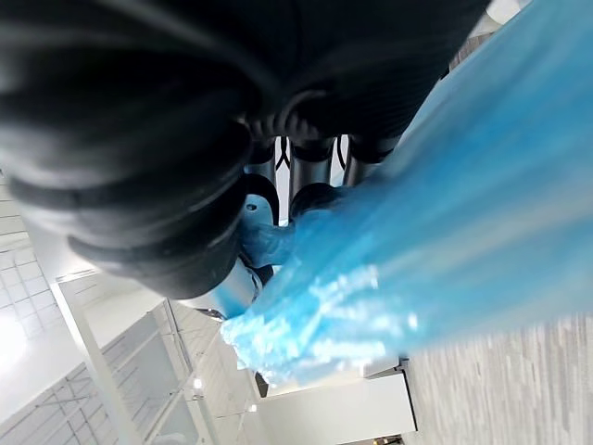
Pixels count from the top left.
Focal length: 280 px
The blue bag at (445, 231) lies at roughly 65 millimetres from the camera.
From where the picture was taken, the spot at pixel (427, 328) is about 66 millimetres away.
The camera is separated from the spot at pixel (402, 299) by 67 millimetres.
